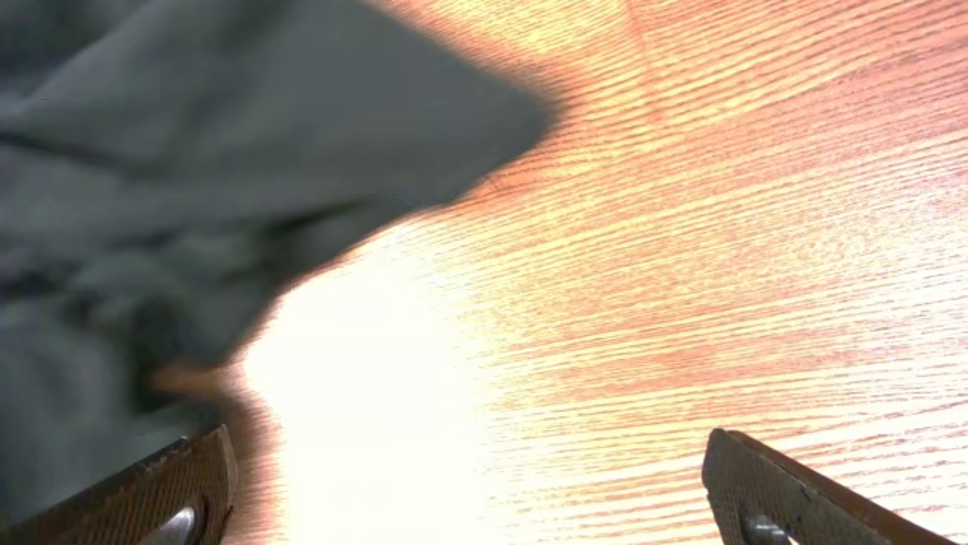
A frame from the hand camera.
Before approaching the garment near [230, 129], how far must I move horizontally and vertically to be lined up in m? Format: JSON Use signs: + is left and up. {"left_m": 0.131, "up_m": 0.033}
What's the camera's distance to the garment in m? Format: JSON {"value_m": 0.255}
